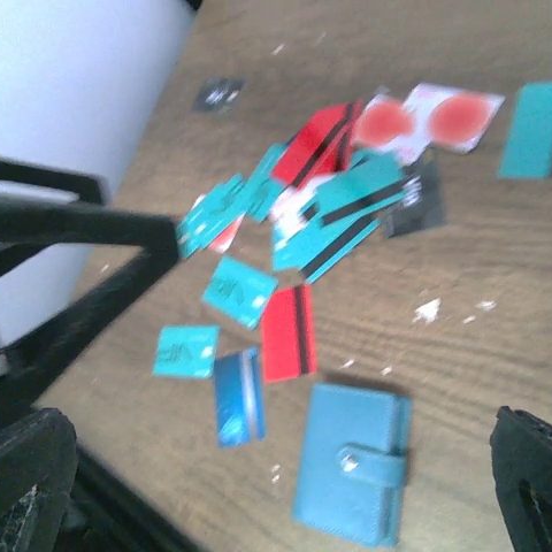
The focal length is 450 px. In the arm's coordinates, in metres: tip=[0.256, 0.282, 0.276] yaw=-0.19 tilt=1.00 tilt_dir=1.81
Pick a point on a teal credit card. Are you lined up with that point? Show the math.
Teal credit card: pixel (238, 290)
Spot straight below the gripper: (500, 469)
Offset right in the image ≈ -0.219 m
Offset up in the image ≈ 0.176 m
Image right, in the arm's axes = (cos(yaw), sin(yaw)) = (cos(-0.19), sin(-0.19)) = (0.982, -0.189)
Image up, in the arm's axes = (-sin(yaw), cos(yaw)) = (0.189, 0.982)
Move = offset right × image right + offset up × image up = -0.219 × (0.982, -0.189) + 0.176 × (0.189, 0.982) = (-0.182, 0.214) m
New position = tip + move = (0.256, 0.282) + (-0.182, 0.214) = (0.074, 0.496) m
Length of the move = √((-0.182)² + 0.214²) = 0.281 m
Lined up (within 0.02 m)? 0.281 ≥ 0.02, so no
